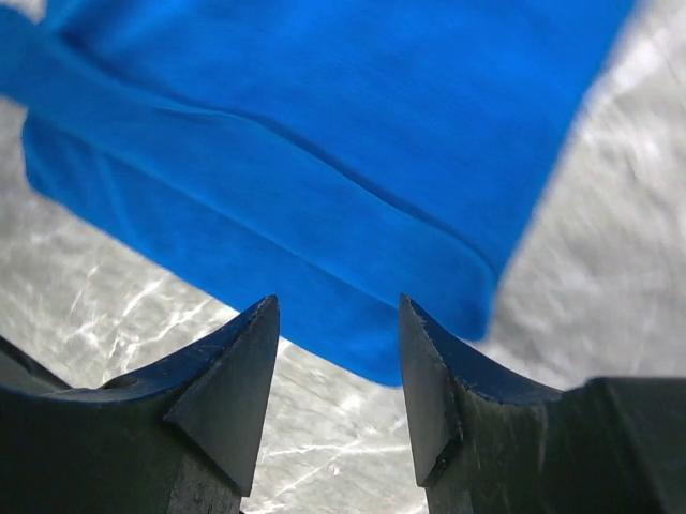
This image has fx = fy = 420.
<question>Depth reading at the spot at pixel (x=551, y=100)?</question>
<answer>The z-distance from the camera to the spot at pixel (x=551, y=100) is 0.184 meters.</answer>
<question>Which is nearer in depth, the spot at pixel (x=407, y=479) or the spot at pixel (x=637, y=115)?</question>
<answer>Checking the spot at pixel (x=407, y=479) against the spot at pixel (x=637, y=115), the one with less depth is the spot at pixel (x=637, y=115).</answer>
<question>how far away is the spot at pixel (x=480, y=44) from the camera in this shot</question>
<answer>Seen from the camera, the spot at pixel (x=480, y=44) lies at a depth of 0.187 meters.</answer>
